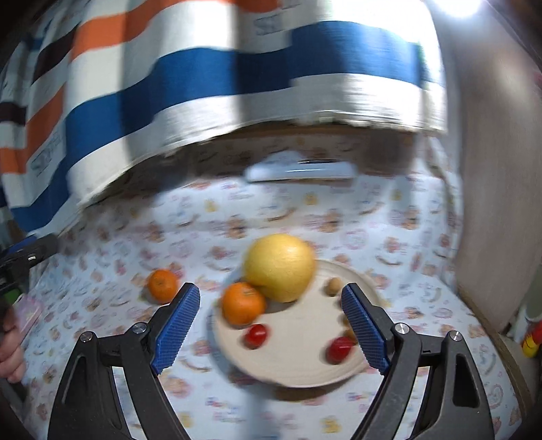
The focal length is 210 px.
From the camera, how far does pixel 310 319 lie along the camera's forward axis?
22.3 centimetres

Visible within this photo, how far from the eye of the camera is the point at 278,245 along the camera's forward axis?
0.741 feet

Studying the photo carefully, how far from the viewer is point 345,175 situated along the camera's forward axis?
241 millimetres

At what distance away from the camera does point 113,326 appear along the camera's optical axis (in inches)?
8.29

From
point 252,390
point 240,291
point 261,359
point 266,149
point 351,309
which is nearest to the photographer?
point 351,309

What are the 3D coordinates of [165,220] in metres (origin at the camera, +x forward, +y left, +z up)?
(0.282, 0.156, 0.001)

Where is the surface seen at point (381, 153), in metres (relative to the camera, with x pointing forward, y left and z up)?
(0.279, -0.169, 0.104)

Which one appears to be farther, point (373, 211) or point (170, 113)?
point (373, 211)

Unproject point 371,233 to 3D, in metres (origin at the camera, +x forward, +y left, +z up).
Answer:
(0.283, -0.149, -0.019)

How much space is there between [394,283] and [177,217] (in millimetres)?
338

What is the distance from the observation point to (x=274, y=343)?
0.197 meters

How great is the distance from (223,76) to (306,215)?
0.688 ft

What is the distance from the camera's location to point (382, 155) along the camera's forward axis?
10.97 inches

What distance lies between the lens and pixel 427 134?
0.837 ft

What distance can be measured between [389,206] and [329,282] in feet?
0.467

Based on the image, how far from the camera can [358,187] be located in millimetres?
263

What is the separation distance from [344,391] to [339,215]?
220 millimetres

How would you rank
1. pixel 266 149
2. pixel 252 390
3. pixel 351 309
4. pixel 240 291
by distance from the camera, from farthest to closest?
pixel 266 149 → pixel 240 291 → pixel 252 390 → pixel 351 309

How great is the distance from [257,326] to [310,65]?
0.920 feet

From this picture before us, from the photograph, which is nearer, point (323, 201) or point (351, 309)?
point (351, 309)

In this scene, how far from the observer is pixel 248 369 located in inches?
5.95

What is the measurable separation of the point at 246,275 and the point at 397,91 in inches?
10.48

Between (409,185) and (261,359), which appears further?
(409,185)
